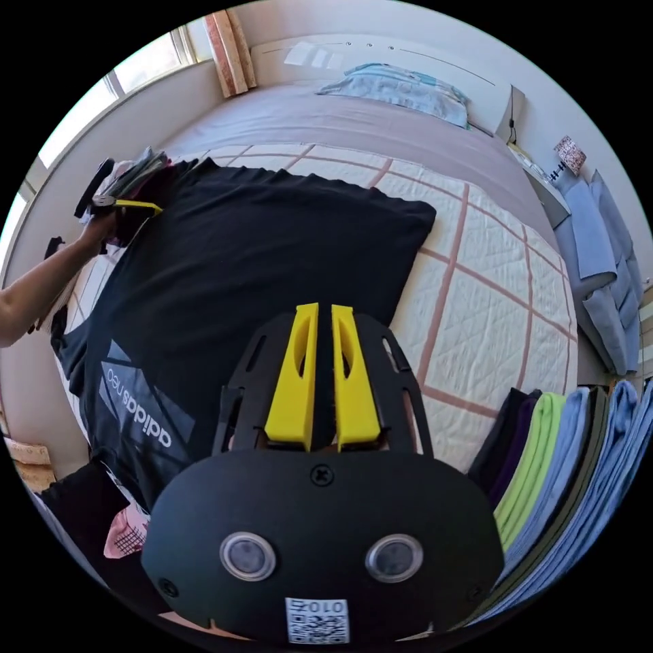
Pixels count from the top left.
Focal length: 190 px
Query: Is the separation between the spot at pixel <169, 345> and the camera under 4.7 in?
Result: no
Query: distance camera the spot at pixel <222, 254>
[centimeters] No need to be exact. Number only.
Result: 21
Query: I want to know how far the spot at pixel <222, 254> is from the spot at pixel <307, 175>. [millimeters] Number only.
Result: 186
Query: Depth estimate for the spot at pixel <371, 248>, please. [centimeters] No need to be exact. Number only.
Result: 20
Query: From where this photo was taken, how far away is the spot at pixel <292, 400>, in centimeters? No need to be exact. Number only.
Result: 7
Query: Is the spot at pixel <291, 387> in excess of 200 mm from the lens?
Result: no
